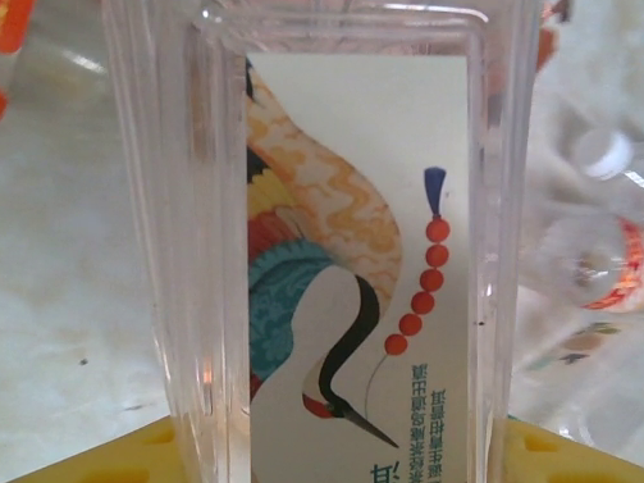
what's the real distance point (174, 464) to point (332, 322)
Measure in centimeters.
3.0 cm
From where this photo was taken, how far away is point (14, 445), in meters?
0.194 m
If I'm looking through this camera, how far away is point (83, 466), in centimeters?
7.2 cm
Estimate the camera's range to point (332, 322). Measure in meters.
0.073 m
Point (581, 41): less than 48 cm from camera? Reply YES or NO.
YES
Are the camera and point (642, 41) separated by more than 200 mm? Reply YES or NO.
YES
